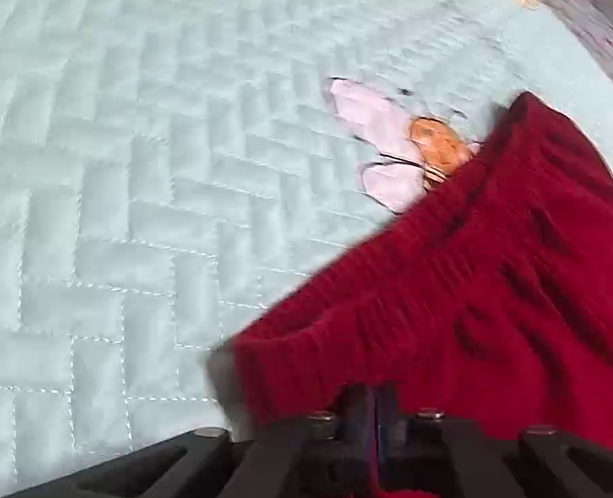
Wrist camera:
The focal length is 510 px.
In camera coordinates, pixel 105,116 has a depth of 17.9 centimeters.
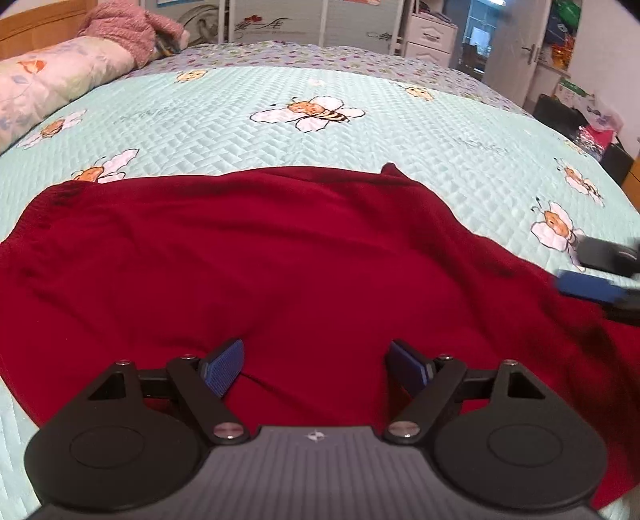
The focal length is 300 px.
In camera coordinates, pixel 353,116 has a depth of 40.2 centimeters.
